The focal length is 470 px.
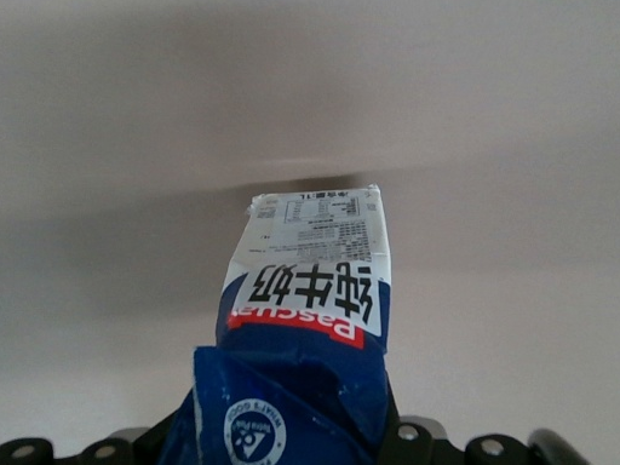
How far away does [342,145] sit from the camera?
0.952 feet

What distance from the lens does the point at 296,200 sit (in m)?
0.256

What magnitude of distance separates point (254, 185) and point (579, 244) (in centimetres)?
23.8

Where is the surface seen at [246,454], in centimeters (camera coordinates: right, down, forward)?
(-1.4, 4.9, 10.5)

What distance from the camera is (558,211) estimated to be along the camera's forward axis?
31.9 centimetres

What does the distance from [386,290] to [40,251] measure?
10.17 inches

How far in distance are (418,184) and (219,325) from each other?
0.641ft

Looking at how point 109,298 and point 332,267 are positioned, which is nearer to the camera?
point 332,267

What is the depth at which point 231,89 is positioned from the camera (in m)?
0.270

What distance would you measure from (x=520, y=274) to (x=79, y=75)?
0.322 m

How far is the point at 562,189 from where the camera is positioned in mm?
311

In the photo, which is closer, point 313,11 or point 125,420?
point 313,11

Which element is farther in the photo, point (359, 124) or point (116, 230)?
point (116, 230)

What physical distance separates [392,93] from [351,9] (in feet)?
0.175

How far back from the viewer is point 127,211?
30.8 cm

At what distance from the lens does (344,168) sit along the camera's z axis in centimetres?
29.8

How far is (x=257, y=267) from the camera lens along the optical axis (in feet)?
0.596

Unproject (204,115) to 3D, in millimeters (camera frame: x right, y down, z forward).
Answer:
(-62, -69, 278)

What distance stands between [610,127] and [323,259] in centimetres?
23.0

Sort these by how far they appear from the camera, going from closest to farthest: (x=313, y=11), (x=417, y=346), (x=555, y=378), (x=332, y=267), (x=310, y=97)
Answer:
1. (x=332, y=267)
2. (x=313, y=11)
3. (x=310, y=97)
4. (x=417, y=346)
5. (x=555, y=378)

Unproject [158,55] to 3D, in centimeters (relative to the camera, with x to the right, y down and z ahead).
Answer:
(-8.4, -9.9, 26.0)

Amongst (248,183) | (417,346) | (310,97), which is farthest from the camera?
(417,346)

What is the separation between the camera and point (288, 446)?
10.7 centimetres
